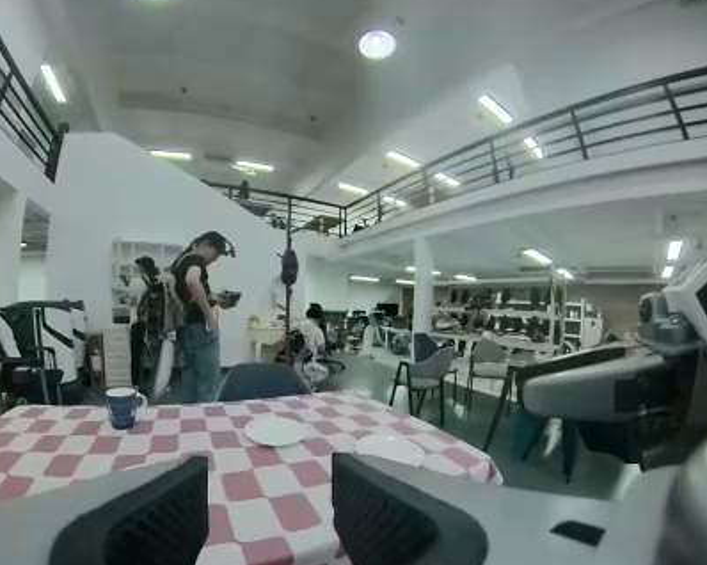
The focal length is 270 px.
From the lens, the point at x=260, y=290 is about 13.0 feet away.
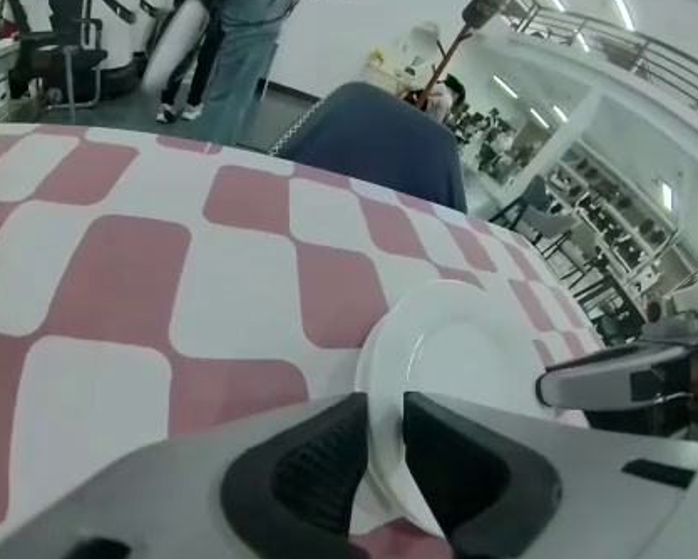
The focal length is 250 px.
From the lens, the point at x=360, y=194 is about 0.9 feet away.
